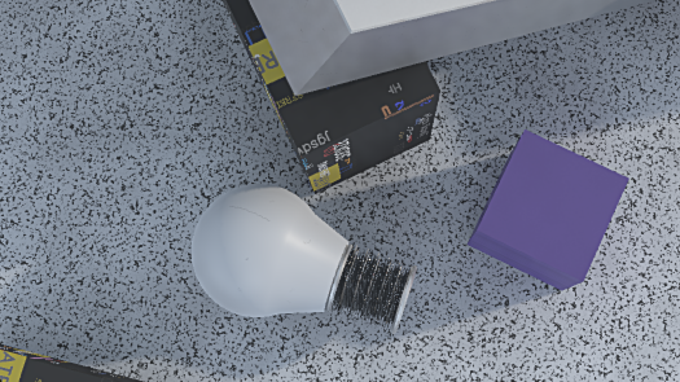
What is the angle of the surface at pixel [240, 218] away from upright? approximately 67°
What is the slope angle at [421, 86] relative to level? approximately 0°
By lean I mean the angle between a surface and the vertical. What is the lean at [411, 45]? approximately 0°
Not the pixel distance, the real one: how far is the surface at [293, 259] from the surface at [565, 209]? approximately 9.4 centimeters
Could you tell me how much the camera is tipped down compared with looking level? approximately 79°
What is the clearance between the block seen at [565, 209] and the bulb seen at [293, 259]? approximately 2.3 centimeters
